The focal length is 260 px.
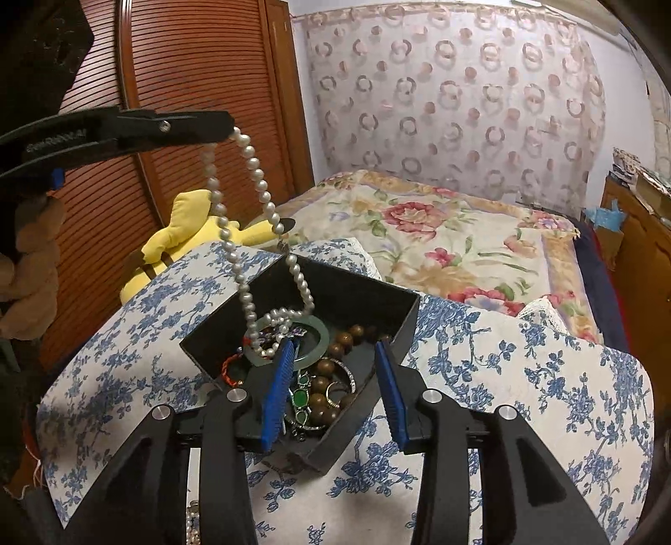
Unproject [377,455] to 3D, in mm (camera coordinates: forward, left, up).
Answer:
(141, -29, -114)

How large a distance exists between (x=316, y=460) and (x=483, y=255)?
830 mm

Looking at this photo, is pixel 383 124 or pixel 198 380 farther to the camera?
pixel 383 124

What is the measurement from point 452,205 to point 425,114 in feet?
3.239

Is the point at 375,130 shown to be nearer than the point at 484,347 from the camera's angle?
No

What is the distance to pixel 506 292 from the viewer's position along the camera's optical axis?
591 mm

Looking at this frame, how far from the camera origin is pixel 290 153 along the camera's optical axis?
1212mm

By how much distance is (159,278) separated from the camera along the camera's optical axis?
35.0 cm

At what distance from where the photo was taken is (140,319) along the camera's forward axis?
0.278 metres

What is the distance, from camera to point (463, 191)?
1.712 meters

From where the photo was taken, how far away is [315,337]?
21.2cm

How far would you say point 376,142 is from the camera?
1.818 m

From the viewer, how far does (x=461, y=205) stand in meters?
1.027

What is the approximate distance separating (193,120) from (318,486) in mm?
221

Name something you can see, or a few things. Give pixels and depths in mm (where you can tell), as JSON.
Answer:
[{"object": "wooden slatted door", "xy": [189, 84], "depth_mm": 616}, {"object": "black box", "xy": [361, 294], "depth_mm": 200}, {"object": "red cord", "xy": [230, 369]}, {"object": "green bangle", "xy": [319, 328]}, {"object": "pearl necklace", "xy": [274, 219]}]

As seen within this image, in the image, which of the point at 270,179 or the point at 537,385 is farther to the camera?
the point at 270,179

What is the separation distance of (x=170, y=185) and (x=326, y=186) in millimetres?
764

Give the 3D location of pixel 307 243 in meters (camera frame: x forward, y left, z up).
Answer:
(0.758, 0.079, 0.115)
